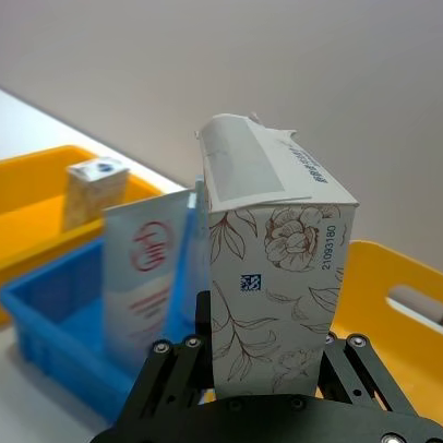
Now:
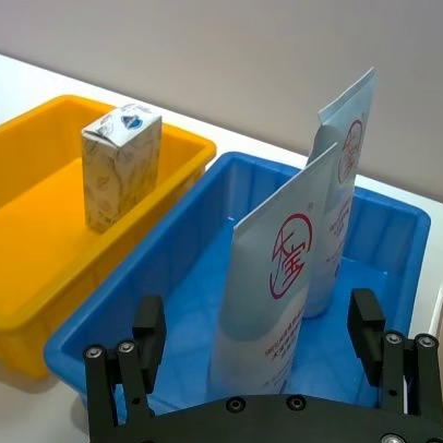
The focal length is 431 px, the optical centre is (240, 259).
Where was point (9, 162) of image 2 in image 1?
[17, 182]
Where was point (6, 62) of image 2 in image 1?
[40, 116]
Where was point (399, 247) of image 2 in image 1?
hidden
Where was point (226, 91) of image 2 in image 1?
[194, 163]
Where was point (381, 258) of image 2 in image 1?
hidden
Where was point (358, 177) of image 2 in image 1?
hidden
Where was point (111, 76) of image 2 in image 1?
[115, 139]
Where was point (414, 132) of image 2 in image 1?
hidden
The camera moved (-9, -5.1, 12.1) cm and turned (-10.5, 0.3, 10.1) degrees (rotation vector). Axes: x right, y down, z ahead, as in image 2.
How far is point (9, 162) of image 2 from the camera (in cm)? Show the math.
In image 1: (17, 182)
Lens distortion: small
Without the rotation = (17, 182) rotated by (10.5, -0.3, -10.1) degrees = (-13, 140)
Parallax in x = -13 − 9 = -22 px
Pixels from centre = -13 − 240 = -253 px
Depth = (focal length × move right − pixels from centre × move ahead) / parallax = (431 × (-9) − (-253) × 12.1) / (-22) = (-3879 − (-3061.3)) / (-22) = -817.7 / (-22) = 37.2 cm
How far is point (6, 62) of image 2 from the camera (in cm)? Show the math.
In image 1: (40, 116)
Lens distortion: small
Without the rotation = (40, 116) rotated by (10.5, -0.3, -10.1) degrees = (-9, 64)
Parallax in x = -9 − 6 = -15 px
Pixels from centre = -9 − 240 = -249 px
Depth = (focal length × move right − pixels from centre × move ahead) / parallax = (431 × (-9) − (-249) × 12.1) / (-15) = (-3879 − (-3012.9)) / (-15) = -866.1 / (-15) = 57.7 cm
